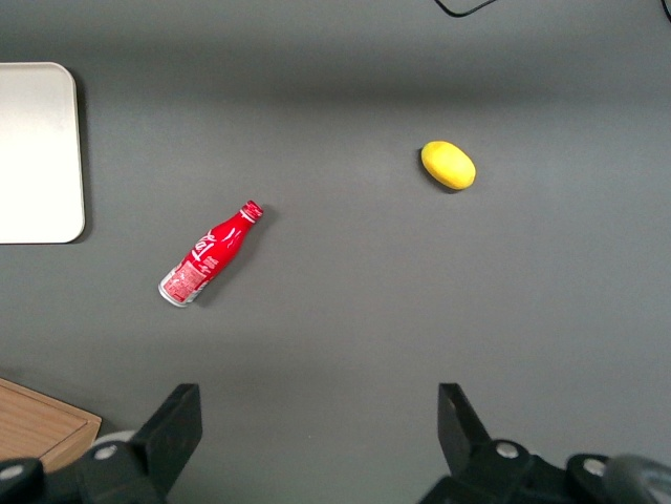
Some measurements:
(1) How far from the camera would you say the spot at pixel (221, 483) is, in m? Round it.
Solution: 0.64 meters.
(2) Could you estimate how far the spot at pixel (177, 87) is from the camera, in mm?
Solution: About 570 millimeters.
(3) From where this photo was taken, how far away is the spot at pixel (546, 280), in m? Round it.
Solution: Its depth is about 0.60 meters.
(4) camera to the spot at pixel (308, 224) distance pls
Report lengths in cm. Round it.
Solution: About 59 centimeters.
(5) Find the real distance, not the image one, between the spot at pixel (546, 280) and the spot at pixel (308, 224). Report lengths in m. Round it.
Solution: Approximately 0.35 meters.
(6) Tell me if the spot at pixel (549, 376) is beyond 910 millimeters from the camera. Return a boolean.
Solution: False
